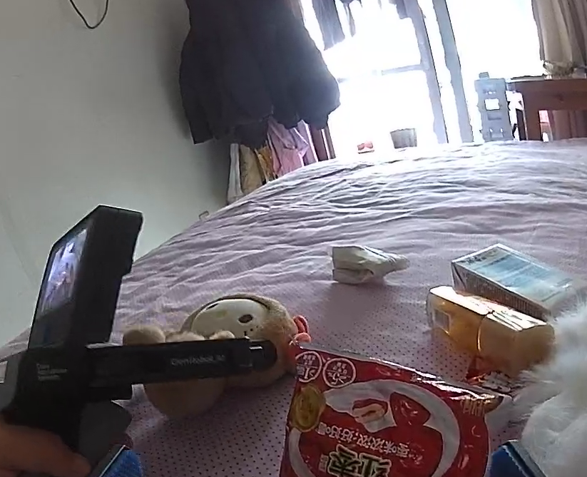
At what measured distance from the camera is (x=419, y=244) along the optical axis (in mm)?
495

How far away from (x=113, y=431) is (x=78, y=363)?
43 millimetres

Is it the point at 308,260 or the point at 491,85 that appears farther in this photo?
the point at 491,85

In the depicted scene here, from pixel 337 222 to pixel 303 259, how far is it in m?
0.153

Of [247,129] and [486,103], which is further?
[247,129]

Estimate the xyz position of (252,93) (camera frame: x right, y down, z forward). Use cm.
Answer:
(-20.7, -73.2, 210.5)

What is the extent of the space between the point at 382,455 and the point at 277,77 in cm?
224.8

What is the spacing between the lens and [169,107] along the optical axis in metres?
2.072

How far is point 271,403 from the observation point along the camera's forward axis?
0.873ft

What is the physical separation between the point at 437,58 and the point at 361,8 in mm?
654

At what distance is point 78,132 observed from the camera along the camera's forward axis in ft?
5.151

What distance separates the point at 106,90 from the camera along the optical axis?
1703 millimetres

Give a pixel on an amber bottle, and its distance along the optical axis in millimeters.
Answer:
[485,323], 225 millimeters

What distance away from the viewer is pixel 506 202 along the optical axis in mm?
603

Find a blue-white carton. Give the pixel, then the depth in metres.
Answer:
(518,273), 0.281 metres

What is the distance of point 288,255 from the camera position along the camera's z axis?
22.68 inches

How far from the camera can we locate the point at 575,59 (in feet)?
6.051

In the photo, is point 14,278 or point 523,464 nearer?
point 523,464

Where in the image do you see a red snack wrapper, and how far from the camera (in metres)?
(385, 451), 0.168 metres

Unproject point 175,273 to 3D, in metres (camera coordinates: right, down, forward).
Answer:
(-0.173, 0.047, 0.625)
